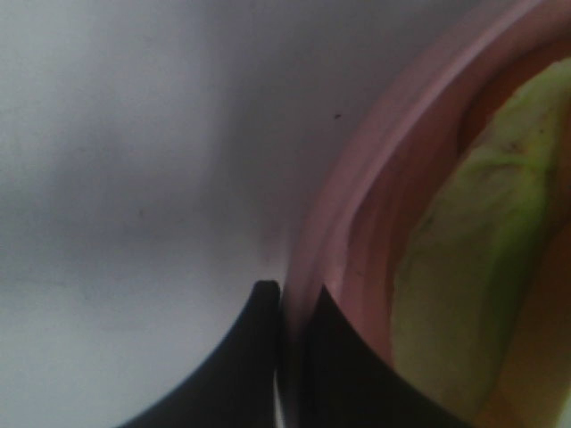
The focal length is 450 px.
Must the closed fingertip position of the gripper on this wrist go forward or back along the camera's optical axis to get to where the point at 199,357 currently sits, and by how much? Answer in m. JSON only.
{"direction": "forward", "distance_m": 0.030}

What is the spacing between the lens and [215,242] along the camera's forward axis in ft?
0.453

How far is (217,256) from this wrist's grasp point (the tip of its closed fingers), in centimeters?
3.2

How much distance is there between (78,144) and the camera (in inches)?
4.56

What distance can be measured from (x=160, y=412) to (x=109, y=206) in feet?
0.242

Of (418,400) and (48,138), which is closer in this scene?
(418,400)

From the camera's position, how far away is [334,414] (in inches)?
2.48

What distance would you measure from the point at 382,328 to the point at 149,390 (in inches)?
3.19

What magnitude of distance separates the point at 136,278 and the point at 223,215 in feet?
0.104

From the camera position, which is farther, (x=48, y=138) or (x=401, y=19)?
(x=401, y=19)

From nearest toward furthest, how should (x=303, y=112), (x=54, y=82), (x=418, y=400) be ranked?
(x=418, y=400)
(x=54, y=82)
(x=303, y=112)

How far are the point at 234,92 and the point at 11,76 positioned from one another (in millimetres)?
54

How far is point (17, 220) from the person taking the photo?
117 mm

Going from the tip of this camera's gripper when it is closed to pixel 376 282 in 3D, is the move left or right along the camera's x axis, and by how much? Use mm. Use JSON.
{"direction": "right", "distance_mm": 24}

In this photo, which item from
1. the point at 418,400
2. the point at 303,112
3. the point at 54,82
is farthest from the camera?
the point at 303,112

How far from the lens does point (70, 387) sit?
0.455ft

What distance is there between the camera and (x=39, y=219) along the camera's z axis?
4.68 inches

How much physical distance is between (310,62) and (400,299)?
0.071 m

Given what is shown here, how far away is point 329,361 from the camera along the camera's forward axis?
0.257 feet

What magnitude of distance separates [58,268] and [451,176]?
10.8cm

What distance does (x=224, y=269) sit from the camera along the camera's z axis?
0.142m

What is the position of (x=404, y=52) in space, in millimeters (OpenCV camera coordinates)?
(37, -45, 138)

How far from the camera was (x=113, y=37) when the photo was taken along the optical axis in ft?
0.362

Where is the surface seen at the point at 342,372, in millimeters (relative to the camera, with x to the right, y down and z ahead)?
(9, 29, 75)

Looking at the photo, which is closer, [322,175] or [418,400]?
[418,400]

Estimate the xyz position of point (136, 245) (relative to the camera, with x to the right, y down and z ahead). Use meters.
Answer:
(-0.043, 0.014, 0.130)

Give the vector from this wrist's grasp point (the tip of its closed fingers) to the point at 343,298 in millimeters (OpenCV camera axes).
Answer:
(15, -4, 1)
